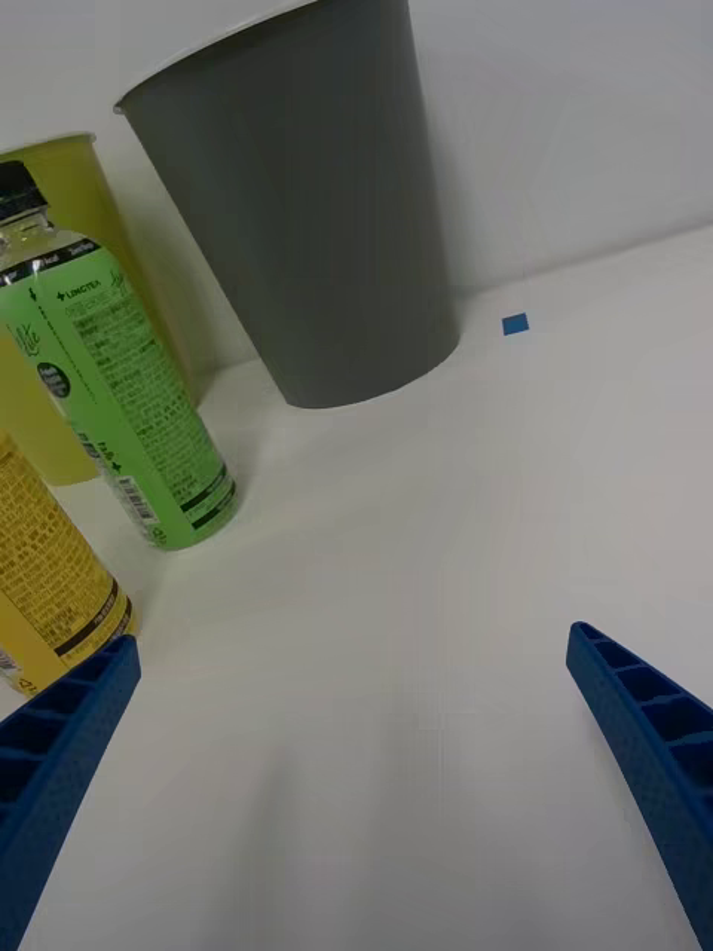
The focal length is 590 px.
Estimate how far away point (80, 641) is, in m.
0.257
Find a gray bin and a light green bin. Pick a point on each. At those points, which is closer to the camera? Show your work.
Gray bin: pixel (299, 222), depth ≈ 36.0 cm
Light green bin: pixel (72, 179), depth ≈ 40.7 cm
Depths: 36.0 < 40.7
Closer to the camera: gray bin
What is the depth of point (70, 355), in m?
0.278
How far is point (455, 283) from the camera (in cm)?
55.4
